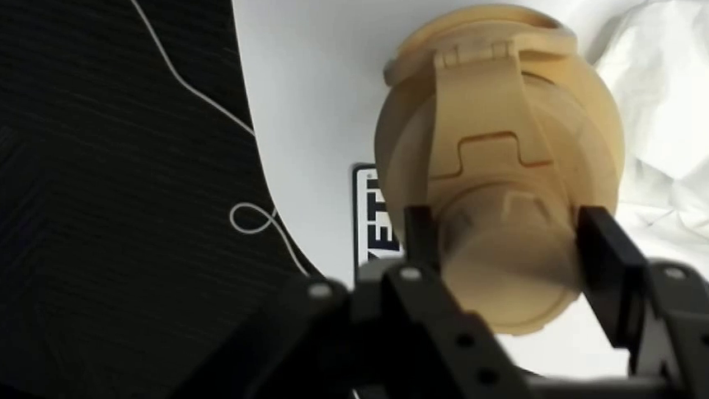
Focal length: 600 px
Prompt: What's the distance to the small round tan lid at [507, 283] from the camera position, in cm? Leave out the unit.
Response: 15.9

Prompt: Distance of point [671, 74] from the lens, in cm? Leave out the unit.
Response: 32.6

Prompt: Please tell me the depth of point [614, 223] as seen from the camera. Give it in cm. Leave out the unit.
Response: 14.8

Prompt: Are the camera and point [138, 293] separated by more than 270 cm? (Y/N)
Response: N

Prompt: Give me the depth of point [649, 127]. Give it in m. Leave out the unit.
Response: 0.337

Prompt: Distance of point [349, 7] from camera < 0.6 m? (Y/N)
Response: Y

